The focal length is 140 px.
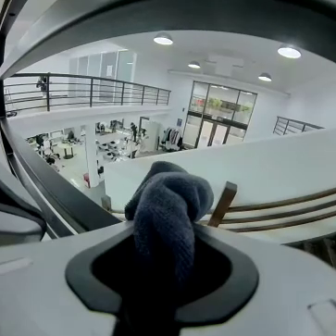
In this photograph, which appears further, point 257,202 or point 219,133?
point 219,133

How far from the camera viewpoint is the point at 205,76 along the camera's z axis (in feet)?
19.076

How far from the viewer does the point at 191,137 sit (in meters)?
7.915

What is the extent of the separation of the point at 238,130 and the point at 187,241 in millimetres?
7836

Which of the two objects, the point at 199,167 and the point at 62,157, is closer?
the point at 199,167

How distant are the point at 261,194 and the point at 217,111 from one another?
648.3 centimetres

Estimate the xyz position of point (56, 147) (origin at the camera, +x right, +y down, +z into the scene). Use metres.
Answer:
(-5.862, -0.938, 6.071)

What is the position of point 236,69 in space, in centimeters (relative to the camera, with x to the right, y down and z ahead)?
(316.5, -440.2, 505.8)

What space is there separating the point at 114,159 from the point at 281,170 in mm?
5181

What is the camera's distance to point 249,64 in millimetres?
4354

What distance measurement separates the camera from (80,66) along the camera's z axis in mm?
5223

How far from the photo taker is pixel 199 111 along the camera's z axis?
7147 mm

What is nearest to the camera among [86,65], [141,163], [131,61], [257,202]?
[257,202]

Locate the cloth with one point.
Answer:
[167,207]

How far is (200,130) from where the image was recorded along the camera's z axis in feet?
24.722

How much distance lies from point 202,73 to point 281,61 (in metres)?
3.543

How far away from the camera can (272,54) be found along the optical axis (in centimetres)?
308.4

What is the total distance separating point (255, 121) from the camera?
605.4 centimetres
